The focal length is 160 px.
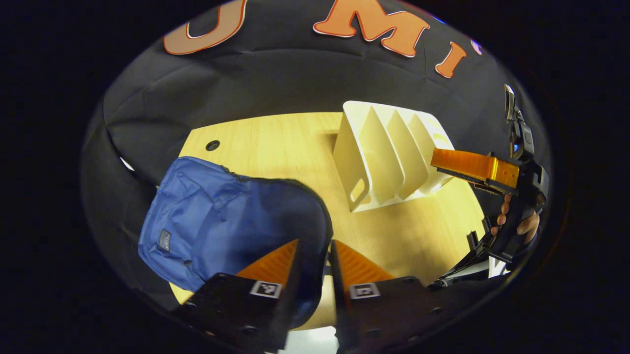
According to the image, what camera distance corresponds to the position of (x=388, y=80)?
459 mm

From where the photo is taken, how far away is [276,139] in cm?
52.7

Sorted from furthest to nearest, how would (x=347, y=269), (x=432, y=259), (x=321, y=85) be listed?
1. (x=321, y=85)
2. (x=432, y=259)
3. (x=347, y=269)

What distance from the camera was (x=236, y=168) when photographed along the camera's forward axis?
1.445 feet

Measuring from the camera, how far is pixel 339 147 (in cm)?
43.8

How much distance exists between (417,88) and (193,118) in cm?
97.5

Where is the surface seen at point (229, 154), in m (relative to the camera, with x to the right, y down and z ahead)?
(-0.288, -0.100, 0.470)

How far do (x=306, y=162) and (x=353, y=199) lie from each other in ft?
0.640

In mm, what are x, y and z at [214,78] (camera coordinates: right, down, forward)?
(-317, -364, 319)

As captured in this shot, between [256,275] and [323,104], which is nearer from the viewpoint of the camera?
[256,275]

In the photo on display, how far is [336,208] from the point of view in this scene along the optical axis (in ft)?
1.307

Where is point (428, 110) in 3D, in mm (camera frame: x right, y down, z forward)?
(655, -456, 644)

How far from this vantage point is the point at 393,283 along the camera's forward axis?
62 millimetres

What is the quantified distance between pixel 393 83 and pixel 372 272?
72.1 centimetres

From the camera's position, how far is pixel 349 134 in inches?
13.93

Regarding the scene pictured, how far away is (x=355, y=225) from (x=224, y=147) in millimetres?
512

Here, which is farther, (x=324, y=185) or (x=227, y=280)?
(x=324, y=185)

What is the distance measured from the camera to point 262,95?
46.0 cm

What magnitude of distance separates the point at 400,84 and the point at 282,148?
0.587 metres

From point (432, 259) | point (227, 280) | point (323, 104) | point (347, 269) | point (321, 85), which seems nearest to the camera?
point (227, 280)

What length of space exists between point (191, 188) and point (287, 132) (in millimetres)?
400

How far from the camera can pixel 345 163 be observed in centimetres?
40.6

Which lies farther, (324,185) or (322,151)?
(322,151)
